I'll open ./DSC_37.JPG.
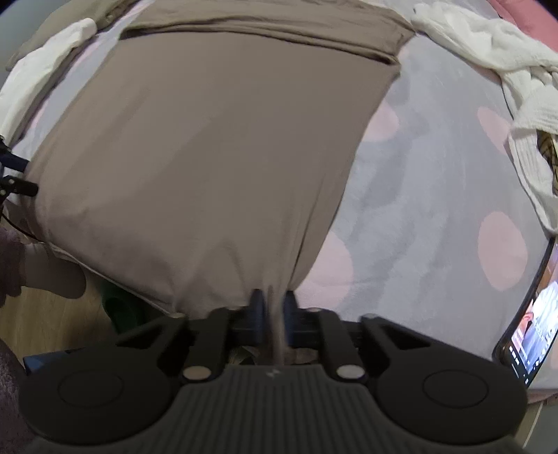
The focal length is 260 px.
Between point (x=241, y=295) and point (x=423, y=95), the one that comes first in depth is point (x=241, y=295).
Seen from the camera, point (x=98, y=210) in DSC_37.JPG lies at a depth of 19cm.
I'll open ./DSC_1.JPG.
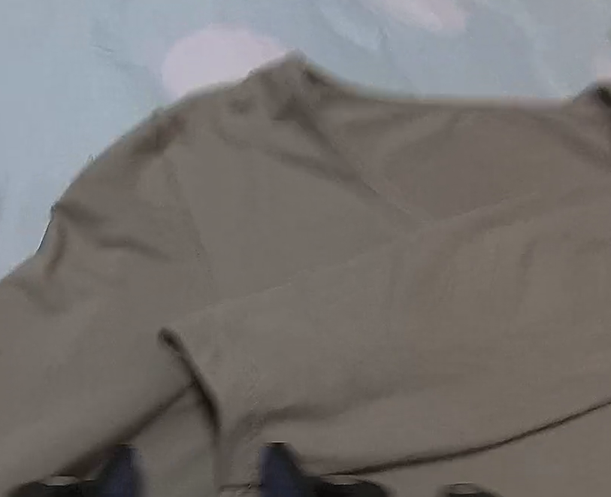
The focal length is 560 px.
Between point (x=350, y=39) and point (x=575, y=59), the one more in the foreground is point (x=350, y=39).
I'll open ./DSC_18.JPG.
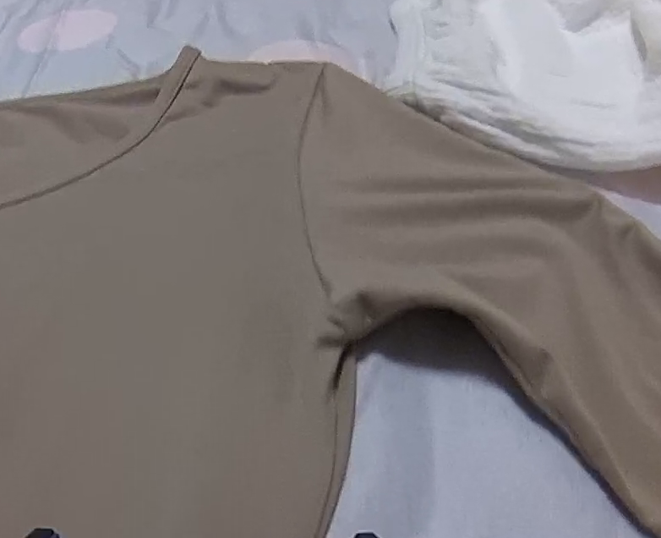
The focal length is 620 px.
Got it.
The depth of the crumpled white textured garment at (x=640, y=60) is 31cm.
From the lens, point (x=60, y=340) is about 21cm away.
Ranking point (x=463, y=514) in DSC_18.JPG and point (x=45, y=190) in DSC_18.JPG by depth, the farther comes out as point (x=45, y=190) in DSC_18.JPG.
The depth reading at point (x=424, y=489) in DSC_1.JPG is 20cm.
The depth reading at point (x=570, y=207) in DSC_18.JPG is 25cm.
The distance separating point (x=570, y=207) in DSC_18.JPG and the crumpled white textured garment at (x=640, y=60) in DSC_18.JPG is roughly 14cm.
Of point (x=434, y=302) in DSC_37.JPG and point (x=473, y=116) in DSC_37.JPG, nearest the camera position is point (x=434, y=302) in DSC_37.JPG.
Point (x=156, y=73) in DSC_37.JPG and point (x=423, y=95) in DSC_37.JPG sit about 29cm from each other.
